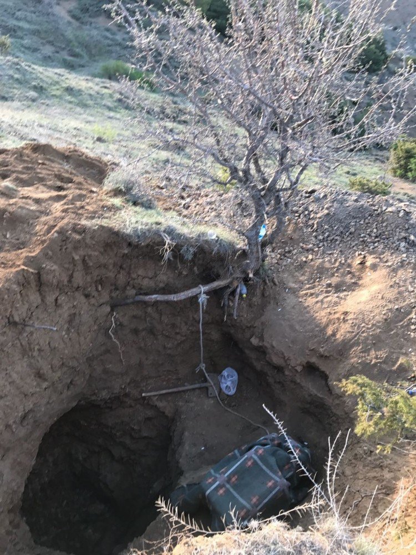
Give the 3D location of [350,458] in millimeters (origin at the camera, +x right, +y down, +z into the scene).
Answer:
(1304, 1653, 4391)

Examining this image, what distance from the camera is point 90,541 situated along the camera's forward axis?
225 inches

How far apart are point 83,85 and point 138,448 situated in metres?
8.53

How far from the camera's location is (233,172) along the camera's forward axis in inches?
195

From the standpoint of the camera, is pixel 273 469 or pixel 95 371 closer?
pixel 273 469

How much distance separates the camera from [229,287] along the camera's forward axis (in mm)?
5438

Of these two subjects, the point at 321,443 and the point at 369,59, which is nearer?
the point at 321,443

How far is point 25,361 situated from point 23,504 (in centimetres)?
220

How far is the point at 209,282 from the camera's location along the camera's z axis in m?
5.53

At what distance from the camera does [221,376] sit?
5.89 m

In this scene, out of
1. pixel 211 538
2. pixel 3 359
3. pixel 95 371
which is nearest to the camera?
pixel 211 538

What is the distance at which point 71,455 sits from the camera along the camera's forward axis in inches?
243

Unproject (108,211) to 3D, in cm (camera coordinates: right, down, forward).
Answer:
(-103, -68, 501)

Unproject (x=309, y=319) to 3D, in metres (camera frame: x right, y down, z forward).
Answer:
(1.09, 0.46, 5.16)

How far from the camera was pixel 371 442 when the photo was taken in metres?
4.32

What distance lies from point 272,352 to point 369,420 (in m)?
1.36

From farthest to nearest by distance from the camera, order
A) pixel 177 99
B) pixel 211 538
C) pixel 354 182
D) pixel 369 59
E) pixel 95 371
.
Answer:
pixel 369 59, pixel 177 99, pixel 354 182, pixel 95 371, pixel 211 538

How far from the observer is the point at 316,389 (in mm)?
5059

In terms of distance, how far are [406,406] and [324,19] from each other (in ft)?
12.2

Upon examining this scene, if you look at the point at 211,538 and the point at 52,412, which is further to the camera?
the point at 52,412

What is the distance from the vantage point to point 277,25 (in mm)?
4336

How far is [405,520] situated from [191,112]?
29.1 feet

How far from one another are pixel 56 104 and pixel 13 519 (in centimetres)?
778
